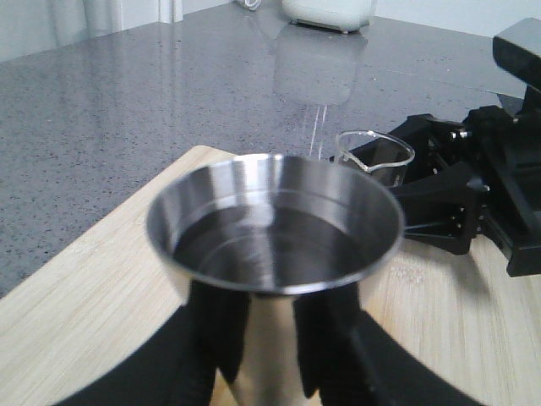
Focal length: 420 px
Prompt: From where this photo was taken, how far away is the spot at pixel (297, 270)? (in inches) Round it.
Response: 4 in.

Prompt: I need to know which of the spot at pixel (36, 229) and the spot at pixel (177, 203) is farther from the camera.
Response: The spot at pixel (36, 229).

Prompt: how far apart the spot at pixel (21, 311) and the spot at pixel (36, 229)
(in inches) Round it.
Response: 3 in.

Prompt: From the camera's point of view, is the spot at pixel (80, 331) more than 10 in away? (yes/no)
Response: No.

Prompt: How far apart are the spot at pixel (277, 325) and the spot at pixel (487, 259) in real space, point to point? (in inches) Round it.
Response: 10 in.

Prompt: Which has the larger depth value, the spot at pixel (277, 325) or the spot at pixel (487, 259)?
Response: The spot at pixel (487, 259).

Prompt: What distance is the spot at pixel (21, 311) from the camera at? (in inches) Round it.
Response: 8 in.

